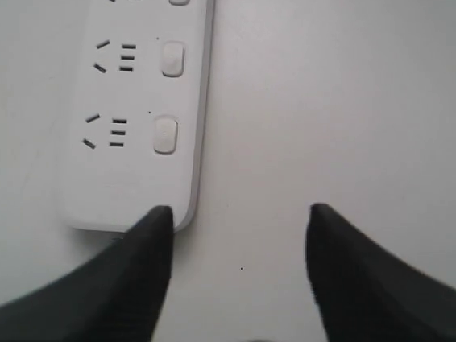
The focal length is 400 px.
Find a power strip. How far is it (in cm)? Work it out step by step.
Location: (130, 161)
Edges: (73, 91), (205, 104)
Size in pixels = √((205 − 73)² + (104 − 91)²) = 133 px
True size ≈ 7.1 cm
Distance from the camera = focal length × true size / size in pixels = 400 × 7.1 / 133 = 21.4 cm
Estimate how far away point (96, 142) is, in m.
0.208
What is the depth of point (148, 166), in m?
0.204
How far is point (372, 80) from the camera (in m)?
0.240
